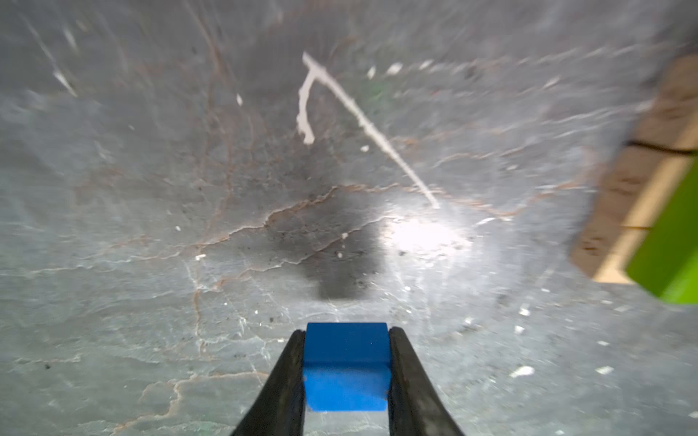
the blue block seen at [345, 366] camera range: 3.0 inches
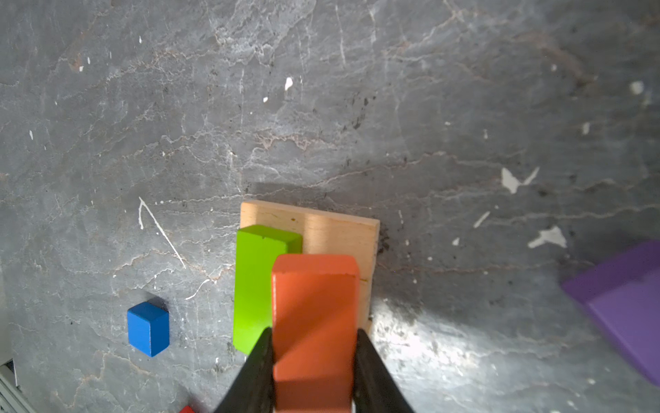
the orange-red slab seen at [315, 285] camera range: 3.1 inches
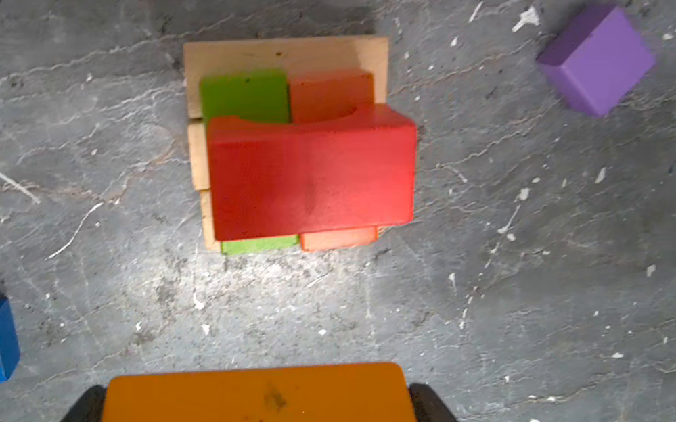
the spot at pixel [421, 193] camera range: 8.3 inches
